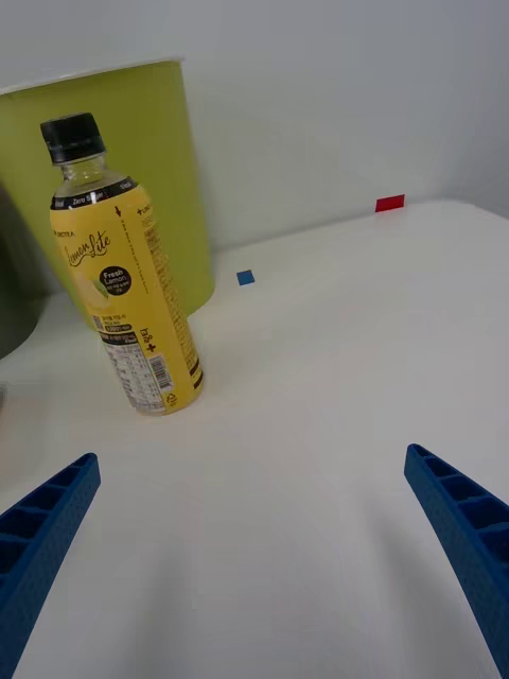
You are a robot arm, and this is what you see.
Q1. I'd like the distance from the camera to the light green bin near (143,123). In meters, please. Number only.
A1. 0.340

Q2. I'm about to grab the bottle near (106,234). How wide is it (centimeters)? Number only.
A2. 5.9

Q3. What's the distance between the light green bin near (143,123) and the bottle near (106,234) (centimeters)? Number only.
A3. 15.4

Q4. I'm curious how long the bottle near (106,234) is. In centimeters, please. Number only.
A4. 20.4

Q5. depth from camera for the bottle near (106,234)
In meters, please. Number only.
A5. 0.241

